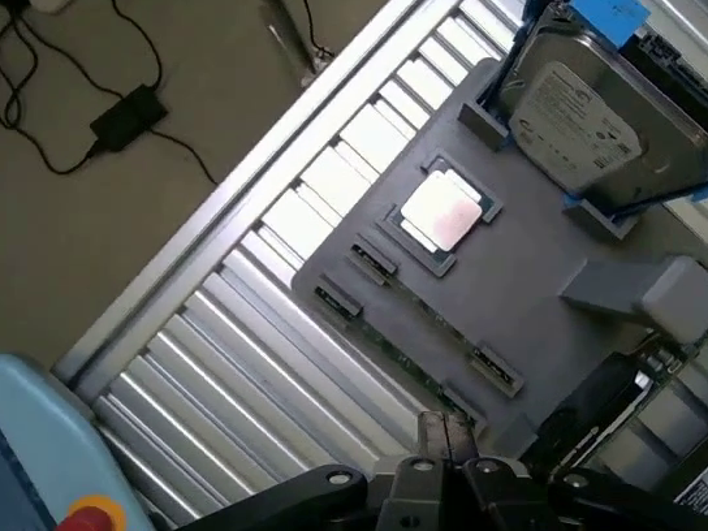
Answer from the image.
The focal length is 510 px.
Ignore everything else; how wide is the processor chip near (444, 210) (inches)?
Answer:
Roughly 2.0 inches.
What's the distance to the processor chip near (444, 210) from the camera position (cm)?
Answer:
The depth is 33.2 centimeters.
